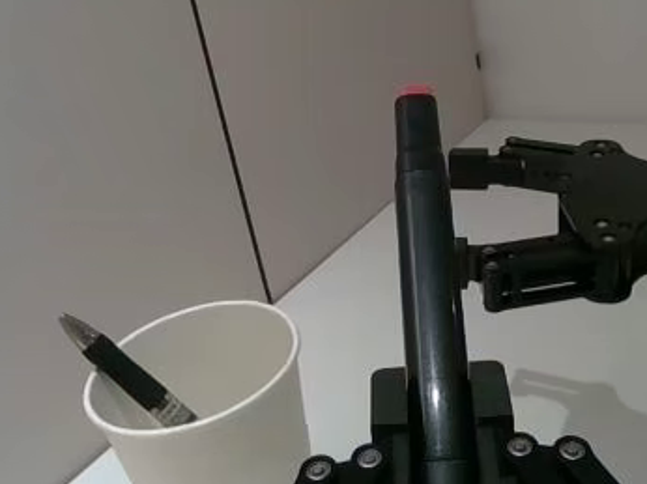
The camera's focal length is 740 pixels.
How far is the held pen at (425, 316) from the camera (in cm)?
16.6
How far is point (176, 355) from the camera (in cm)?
34.4
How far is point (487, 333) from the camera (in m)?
0.487
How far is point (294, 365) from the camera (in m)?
0.304
